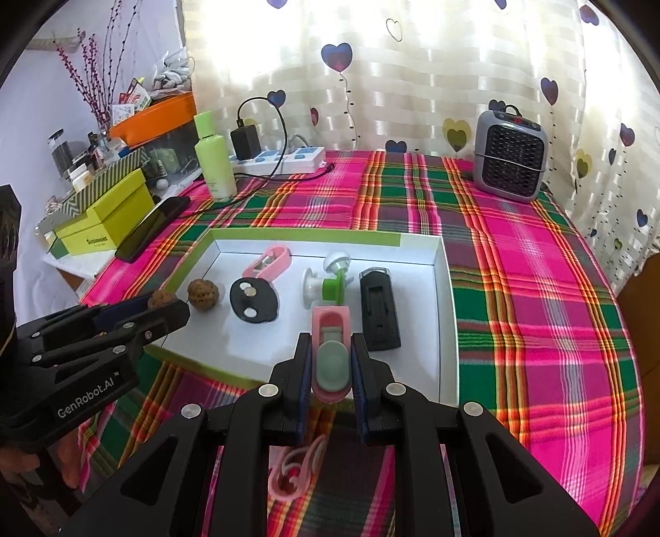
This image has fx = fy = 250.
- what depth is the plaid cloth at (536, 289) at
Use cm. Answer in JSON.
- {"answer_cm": 19.1}
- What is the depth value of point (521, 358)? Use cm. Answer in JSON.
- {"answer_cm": 14.9}
